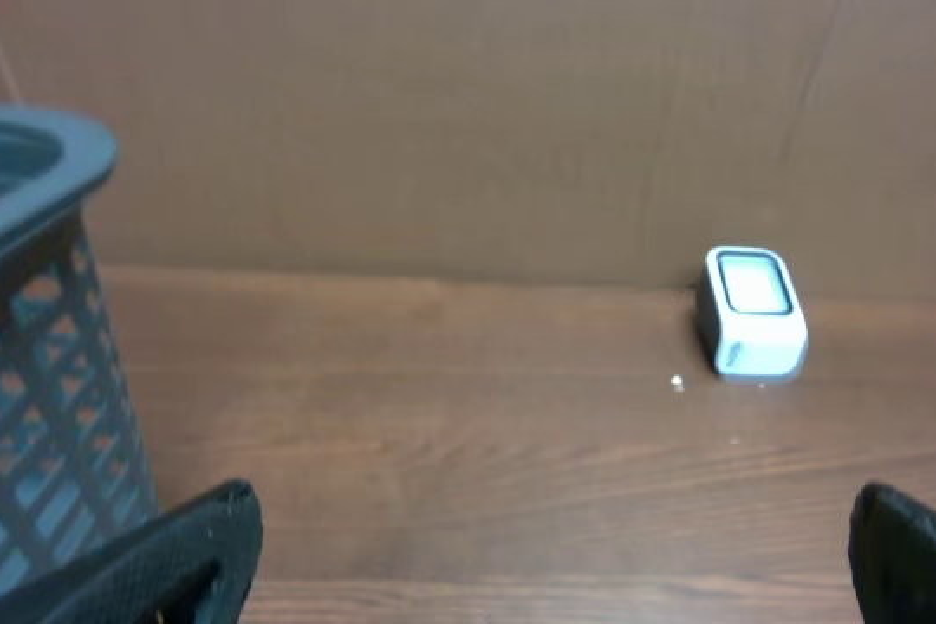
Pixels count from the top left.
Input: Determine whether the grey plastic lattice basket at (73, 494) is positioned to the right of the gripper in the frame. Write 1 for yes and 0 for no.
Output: 0
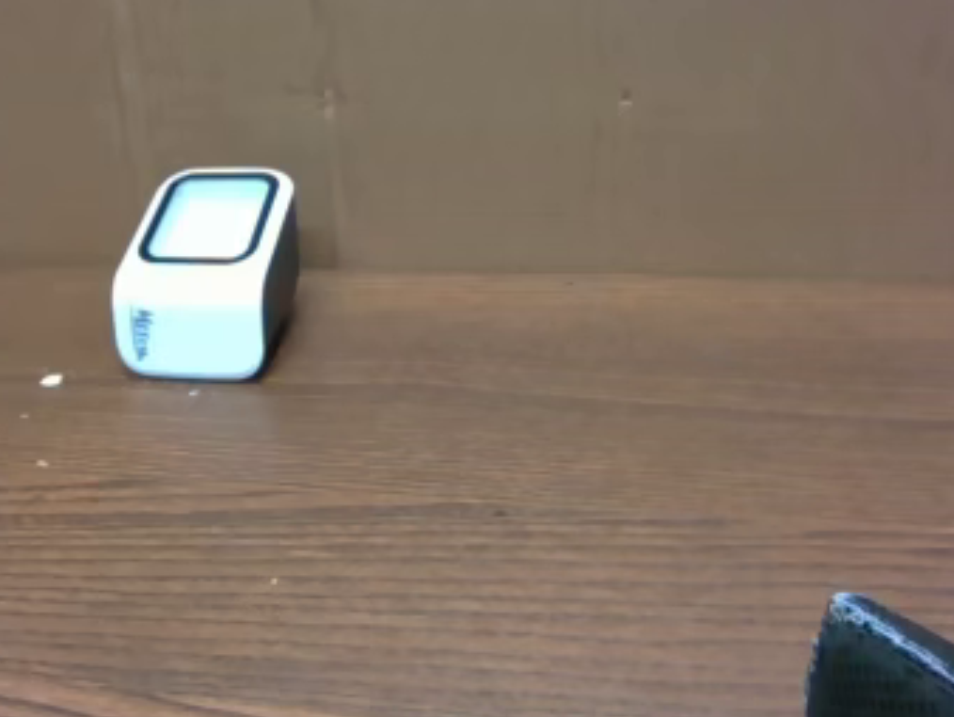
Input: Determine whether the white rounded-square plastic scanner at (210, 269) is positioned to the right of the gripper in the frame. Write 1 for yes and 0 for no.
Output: 0
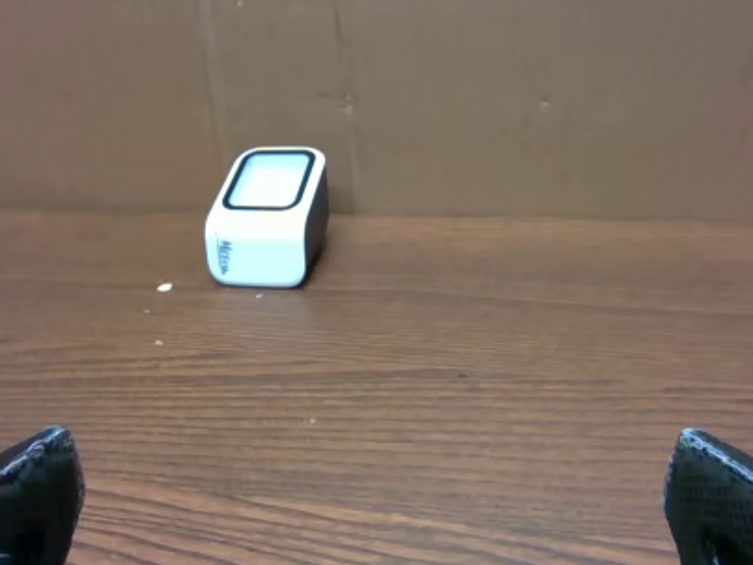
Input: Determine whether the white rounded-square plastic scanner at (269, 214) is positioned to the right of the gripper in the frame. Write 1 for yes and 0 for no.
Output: 0
